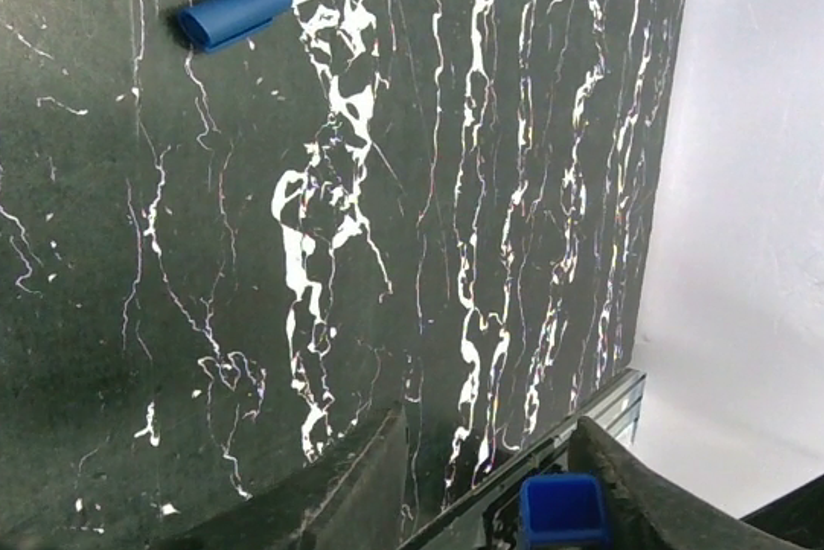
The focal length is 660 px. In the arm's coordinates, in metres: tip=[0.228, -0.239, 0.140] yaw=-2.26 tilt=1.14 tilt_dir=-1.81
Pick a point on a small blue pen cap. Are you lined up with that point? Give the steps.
Small blue pen cap: at (564, 537)
Where the gripper would land, going straight down: (121, 320)
Gap right in the image ≈ -0.037 m (as if seen from straight overhead; perspective puts the point's pixel right of the landing spot)
Gap up in the image ≈ 0.014 m (as if seen from straight overhead; perspective puts the point's pixel below the landing spot)
Image right, in the arm's axes = (cos(yaw), sin(yaw)) = (cos(-2.26), sin(-2.26)) = (-0.636, -0.772)
Image up, in the arm's axes = (-sin(yaw), cos(yaw)) = (0.772, -0.636)
Move = gap right * image right + gap up * image up = -0.037 * (-0.636, -0.772) + 0.014 * (0.772, -0.636) = (0.034, 0.020) m
Target = tip + move = (0.228, -0.239) + (0.034, 0.020) = (0.262, -0.219) m
Length of the move = sqrt(0.034^2 + 0.020^2) = 0.039 m
Lined up (within 0.02 m)? 0.039 >= 0.02, so no
